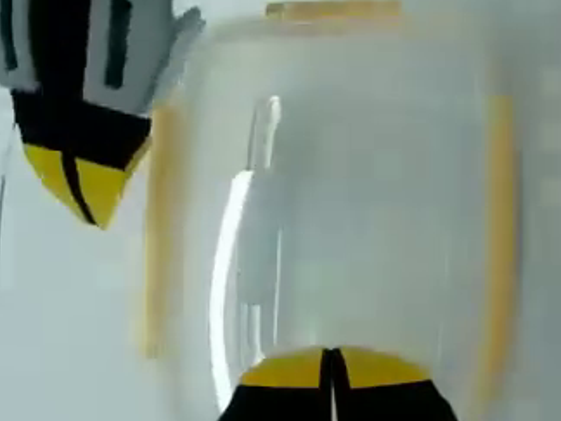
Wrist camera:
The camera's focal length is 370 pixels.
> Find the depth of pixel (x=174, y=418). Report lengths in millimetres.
178
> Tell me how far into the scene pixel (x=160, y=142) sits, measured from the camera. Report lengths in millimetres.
194
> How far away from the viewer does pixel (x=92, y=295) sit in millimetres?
202
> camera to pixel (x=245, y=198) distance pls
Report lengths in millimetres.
174
